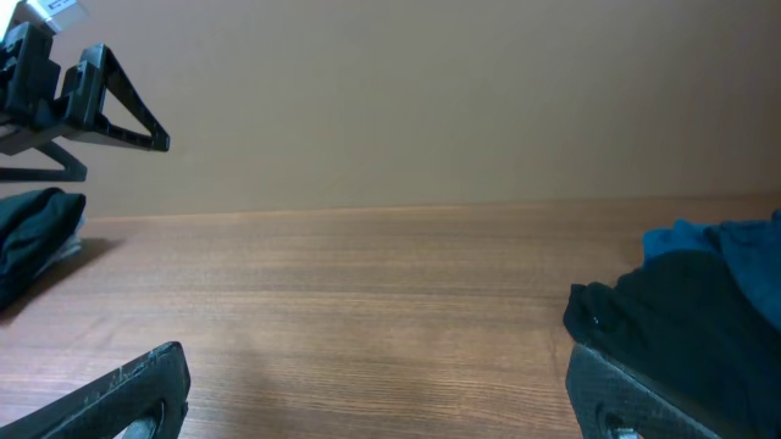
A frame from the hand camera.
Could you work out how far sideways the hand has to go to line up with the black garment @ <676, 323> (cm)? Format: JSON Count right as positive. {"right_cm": 23.0}
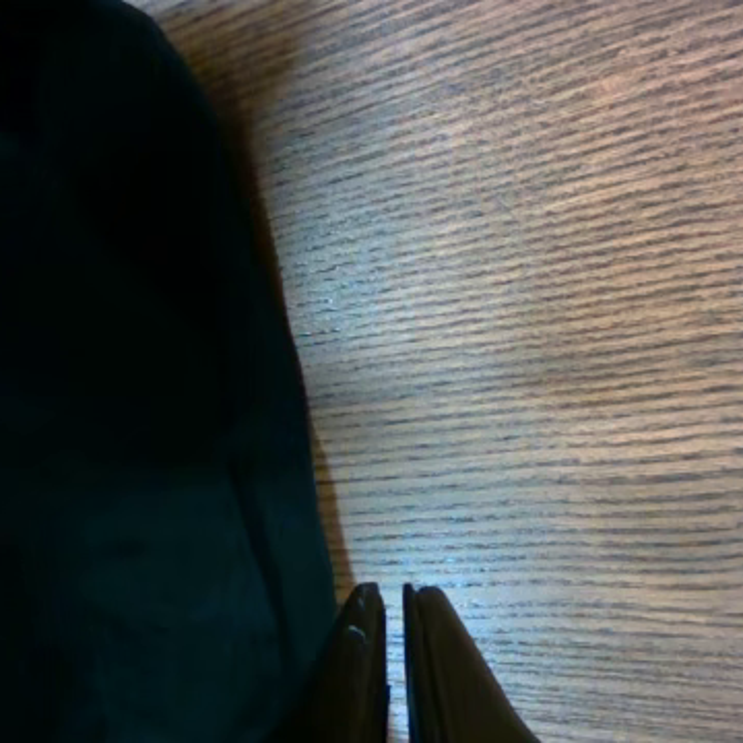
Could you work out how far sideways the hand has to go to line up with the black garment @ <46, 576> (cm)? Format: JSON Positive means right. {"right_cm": -9.2}
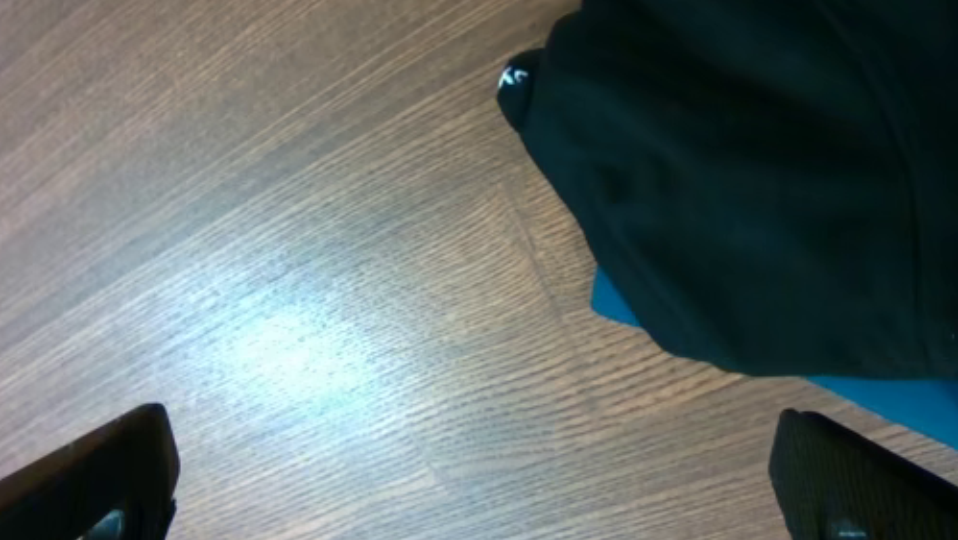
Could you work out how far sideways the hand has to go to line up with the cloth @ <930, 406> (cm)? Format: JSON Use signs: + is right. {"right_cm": 13.8}
